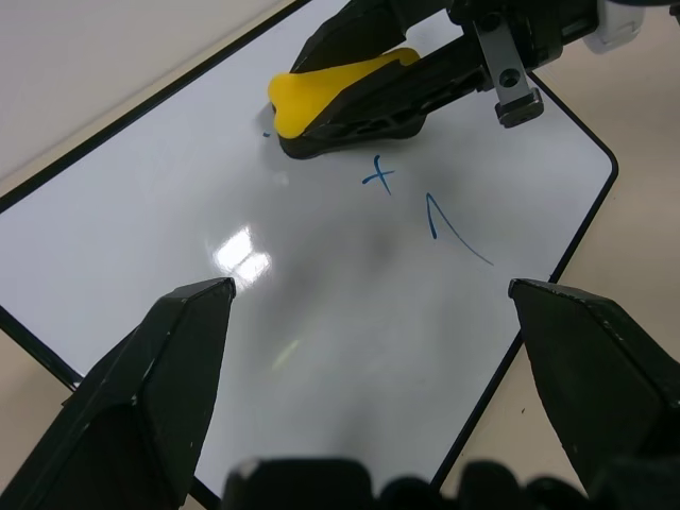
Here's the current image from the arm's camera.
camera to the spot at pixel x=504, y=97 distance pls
The photo places the spot at pixel x=504, y=97 at a depth of 14.1 cm.
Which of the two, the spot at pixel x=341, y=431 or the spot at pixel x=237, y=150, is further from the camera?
Comparing how far the spot at pixel x=341, y=431 and the spot at pixel x=237, y=150 are from the camera, the farther is the spot at pixel x=237, y=150.
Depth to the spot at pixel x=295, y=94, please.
From the lens, the spot at pixel x=295, y=94 is about 17.7 cm away.
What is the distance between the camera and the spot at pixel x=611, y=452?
In camera coordinates, the spot at pixel x=611, y=452 has a depth of 6.8 cm.
